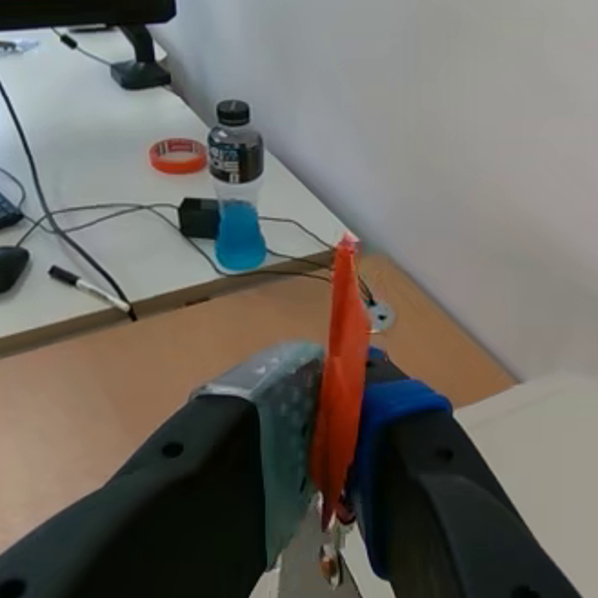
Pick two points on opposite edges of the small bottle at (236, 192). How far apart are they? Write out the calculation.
Actual size ≈ 22.8 cm
Edges: (233, 100), (239, 269)
Size in the image = √((239 − 233)² + (269 − 100)²) = 169 px
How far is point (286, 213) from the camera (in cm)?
111.3
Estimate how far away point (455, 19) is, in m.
0.787
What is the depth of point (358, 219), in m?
1.109
